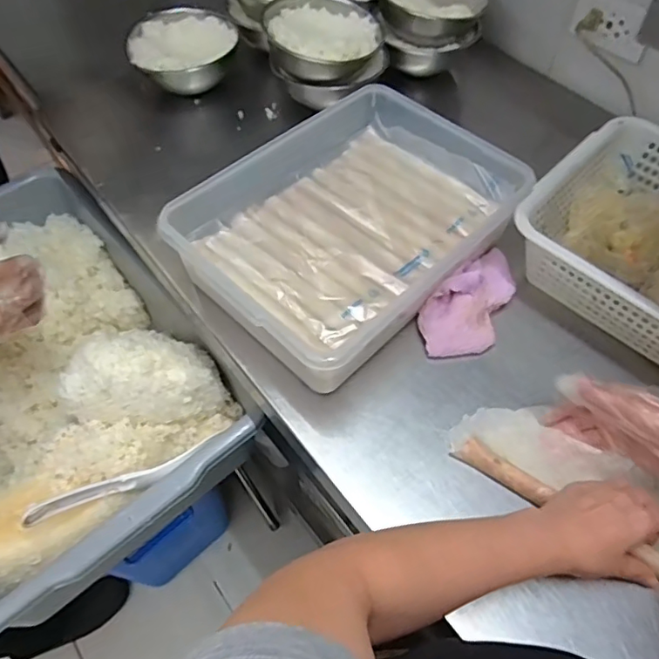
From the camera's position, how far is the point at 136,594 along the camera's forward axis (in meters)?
1.21

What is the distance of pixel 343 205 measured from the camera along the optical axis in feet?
2.15

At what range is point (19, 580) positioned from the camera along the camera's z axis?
59.6cm

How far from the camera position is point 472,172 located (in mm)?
655

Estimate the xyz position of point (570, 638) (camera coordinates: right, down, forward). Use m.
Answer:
(0.200, 0.256, 0.447)

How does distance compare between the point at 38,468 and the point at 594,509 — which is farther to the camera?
the point at 38,468

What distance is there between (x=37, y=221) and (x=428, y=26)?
2.245 feet

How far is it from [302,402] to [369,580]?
264mm

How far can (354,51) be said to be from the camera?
71.2 centimetres

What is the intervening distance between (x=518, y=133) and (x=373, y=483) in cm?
64.7

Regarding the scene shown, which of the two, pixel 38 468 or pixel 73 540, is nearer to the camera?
pixel 73 540

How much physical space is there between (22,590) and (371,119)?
676 millimetres

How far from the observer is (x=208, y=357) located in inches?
27.84

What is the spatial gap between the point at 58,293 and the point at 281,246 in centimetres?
40.1

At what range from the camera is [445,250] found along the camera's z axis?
24.12 inches

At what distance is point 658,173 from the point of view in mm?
669

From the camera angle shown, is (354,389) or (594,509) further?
(354,389)

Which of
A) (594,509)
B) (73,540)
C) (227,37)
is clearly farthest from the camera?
(227,37)

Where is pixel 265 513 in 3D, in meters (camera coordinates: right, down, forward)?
(-0.151, 0.434, 1.267)

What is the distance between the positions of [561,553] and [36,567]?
0.55m

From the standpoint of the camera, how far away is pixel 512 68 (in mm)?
897

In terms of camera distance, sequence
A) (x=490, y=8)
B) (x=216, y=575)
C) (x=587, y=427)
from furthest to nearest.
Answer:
1. (x=216, y=575)
2. (x=490, y=8)
3. (x=587, y=427)

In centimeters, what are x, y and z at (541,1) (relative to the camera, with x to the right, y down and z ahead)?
(31.9, -49.3, 81.0)
